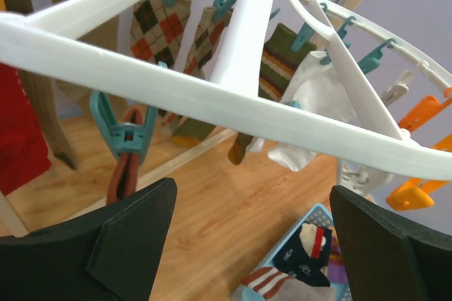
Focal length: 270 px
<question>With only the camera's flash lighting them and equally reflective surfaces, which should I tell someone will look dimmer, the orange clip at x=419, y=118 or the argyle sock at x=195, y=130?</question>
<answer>the argyle sock</answer>
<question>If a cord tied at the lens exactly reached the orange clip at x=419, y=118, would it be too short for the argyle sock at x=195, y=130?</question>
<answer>yes</answer>
